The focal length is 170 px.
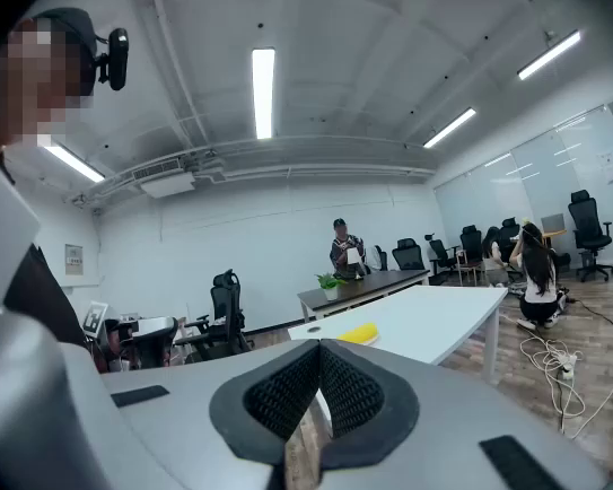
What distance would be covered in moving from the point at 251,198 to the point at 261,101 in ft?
6.374

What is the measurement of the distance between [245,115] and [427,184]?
466.7cm

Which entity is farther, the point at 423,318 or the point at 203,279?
the point at 203,279

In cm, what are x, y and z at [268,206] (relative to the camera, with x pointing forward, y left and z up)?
(331.2, 75.5, 76.7)

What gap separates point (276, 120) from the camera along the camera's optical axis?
2.901m

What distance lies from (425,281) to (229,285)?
1.788 m

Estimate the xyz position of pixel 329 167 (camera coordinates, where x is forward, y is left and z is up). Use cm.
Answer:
(309.1, -41.2, 147.3)

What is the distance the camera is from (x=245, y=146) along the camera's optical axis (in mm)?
2832

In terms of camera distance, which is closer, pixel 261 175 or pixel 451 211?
pixel 261 175

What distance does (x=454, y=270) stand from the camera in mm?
3175

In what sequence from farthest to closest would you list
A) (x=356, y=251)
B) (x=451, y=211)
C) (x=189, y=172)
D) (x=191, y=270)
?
(x=451, y=211) > (x=191, y=270) > (x=189, y=172) > (x=356, y=251)

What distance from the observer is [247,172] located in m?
2.809

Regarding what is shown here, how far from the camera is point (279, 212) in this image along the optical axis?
3.320 m

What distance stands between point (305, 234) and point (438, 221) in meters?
3.652

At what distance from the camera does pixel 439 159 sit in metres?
3.395

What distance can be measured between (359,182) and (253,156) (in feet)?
7.750

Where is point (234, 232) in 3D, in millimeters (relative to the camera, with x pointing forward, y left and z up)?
(3121, 1360, 252)

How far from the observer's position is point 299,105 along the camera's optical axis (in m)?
2.629

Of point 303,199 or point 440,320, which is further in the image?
point 303,199

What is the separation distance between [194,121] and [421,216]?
17.042ft

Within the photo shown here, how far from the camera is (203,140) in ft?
8.674

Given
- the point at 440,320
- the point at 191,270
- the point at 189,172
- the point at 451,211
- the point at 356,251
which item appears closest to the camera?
the point at 440,320

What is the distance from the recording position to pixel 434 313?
21.71 inches
